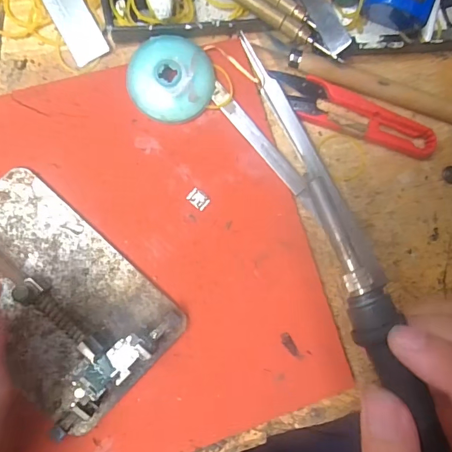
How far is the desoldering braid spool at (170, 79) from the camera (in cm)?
21.2
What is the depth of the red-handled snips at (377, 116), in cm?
23.2
